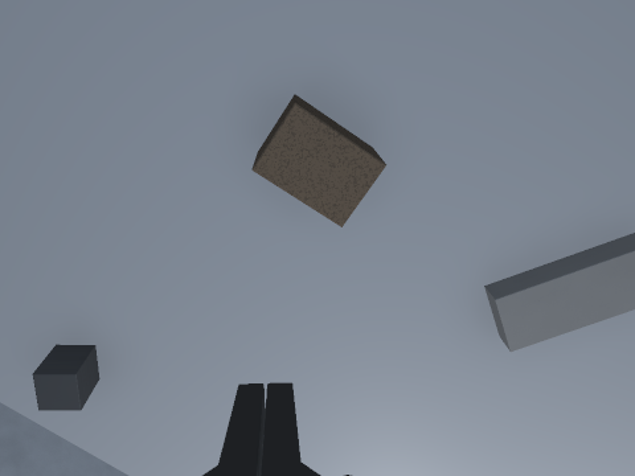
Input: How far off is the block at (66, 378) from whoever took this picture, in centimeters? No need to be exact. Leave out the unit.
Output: 37
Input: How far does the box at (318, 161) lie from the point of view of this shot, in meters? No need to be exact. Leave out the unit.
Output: 0.31
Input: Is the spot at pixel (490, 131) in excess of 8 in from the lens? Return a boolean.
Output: true
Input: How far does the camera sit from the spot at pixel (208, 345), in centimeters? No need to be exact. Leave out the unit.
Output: 41
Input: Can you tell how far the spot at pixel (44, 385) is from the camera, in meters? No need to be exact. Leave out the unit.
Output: 0.37
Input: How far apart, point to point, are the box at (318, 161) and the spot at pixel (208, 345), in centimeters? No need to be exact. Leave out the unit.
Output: 18
